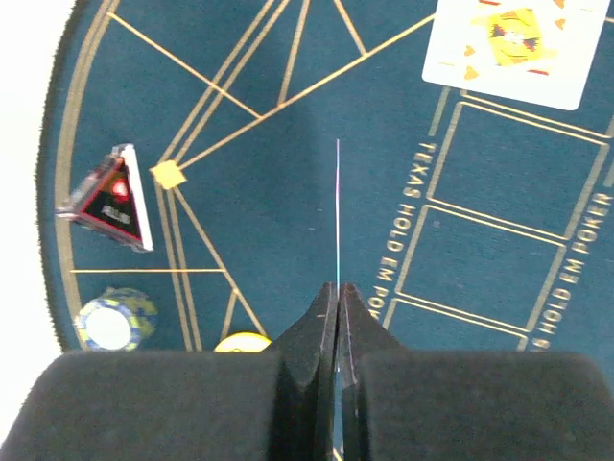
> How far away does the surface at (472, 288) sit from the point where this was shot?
252 millimetres
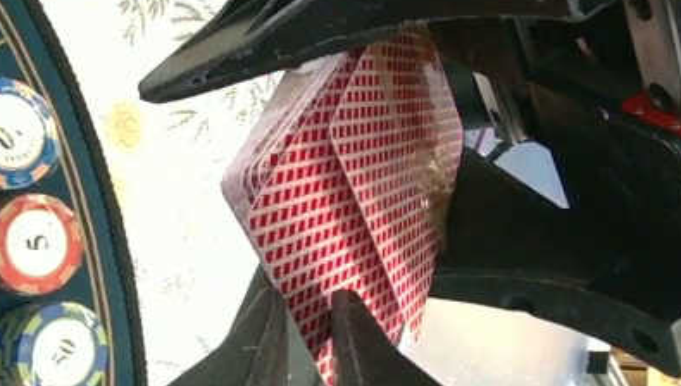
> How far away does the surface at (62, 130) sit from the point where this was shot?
323 millimetres
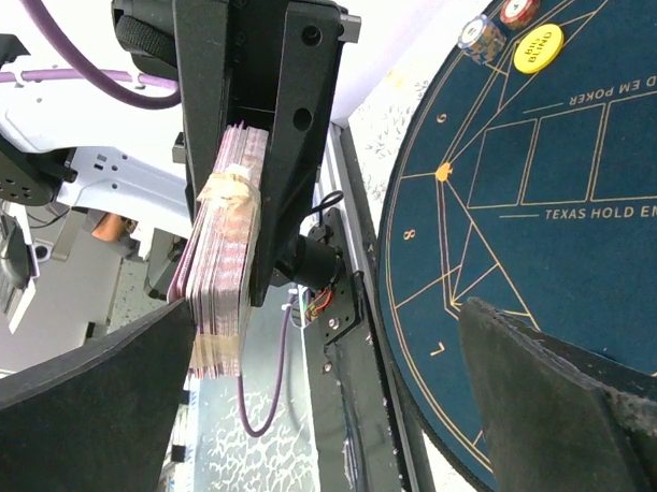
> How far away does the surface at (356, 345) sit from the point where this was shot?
546 millimetres
